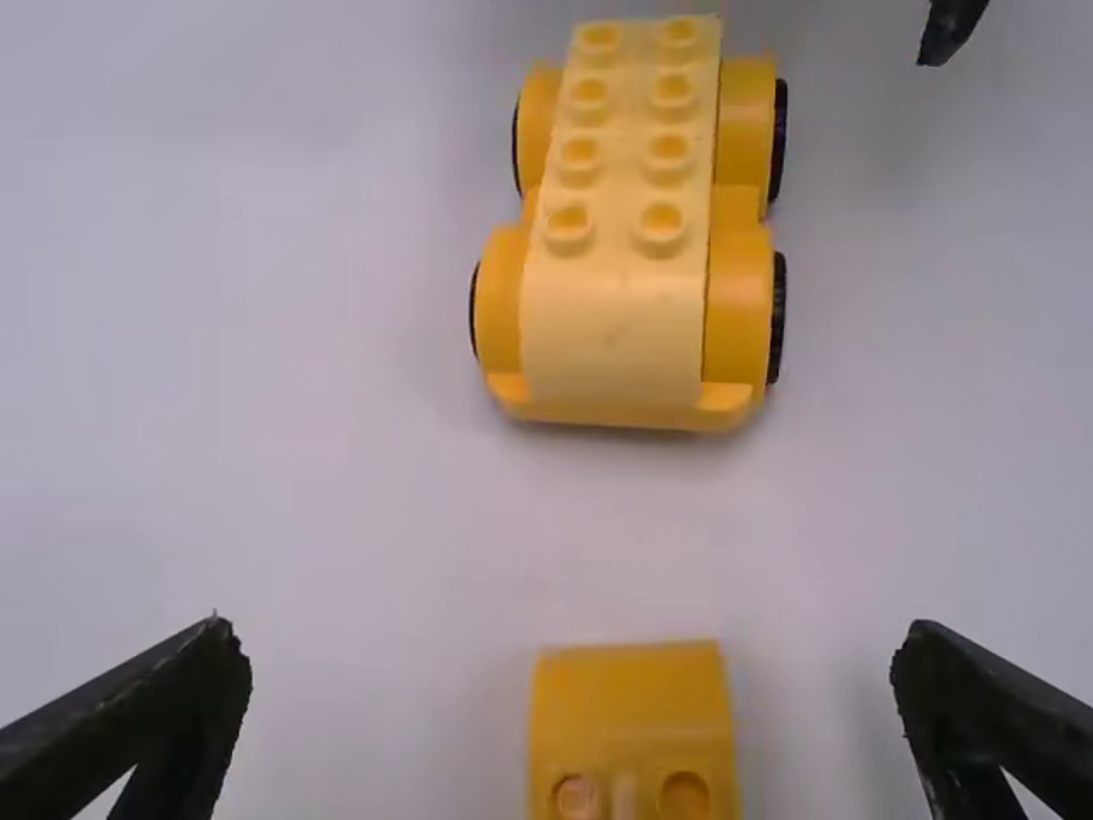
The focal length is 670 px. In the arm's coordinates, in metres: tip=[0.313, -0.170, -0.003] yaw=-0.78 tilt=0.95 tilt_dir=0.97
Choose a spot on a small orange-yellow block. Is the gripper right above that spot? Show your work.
Small orange-yellow block: at (629, 709)
Going straight down, the gripper lands at: (587, 671)
Gap right in the image: about 0.008 m
Gap up in the image: about -0.006 m
Image right, in the arm's axes = (cos(yaw), sin(yaw)) = (cos(-0.78), sin(-0.78)) = (0.711, -0.703)
Image up, in the arm's axes = (-sin(yaw), cos(yaw)) = (0.703, 0.711)
Move = gap right * image right + gap up * image up = 0.008 * (0.711, -0.703) + (-0.006) * (0.703, 0.711) = (0.001, -0.010) m
Goal = tip + move = (0.313, -0.170) + (0.001, -0.010) = (0.314, -0.180) m
Distance to move = sqrt(0.001^2 + (-0.010)^2) = 0.010 m
Lined up (within 0.02 m)? 0.010 < 0.02, so yes
